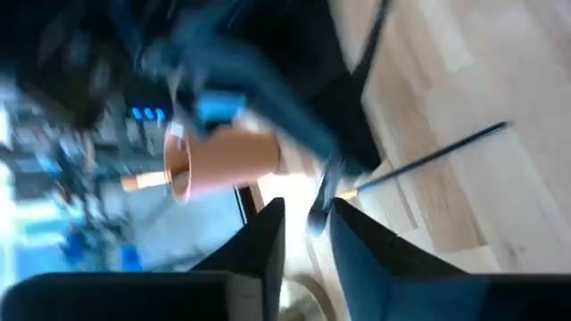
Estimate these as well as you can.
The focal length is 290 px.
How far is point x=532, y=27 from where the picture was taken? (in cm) 17.1 cm
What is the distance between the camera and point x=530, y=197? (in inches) 7.0 in
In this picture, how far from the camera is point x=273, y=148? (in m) 0.337 m
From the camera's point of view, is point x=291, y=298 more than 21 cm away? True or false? True
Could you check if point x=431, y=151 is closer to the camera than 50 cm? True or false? True
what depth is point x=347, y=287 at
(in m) 0.085 m
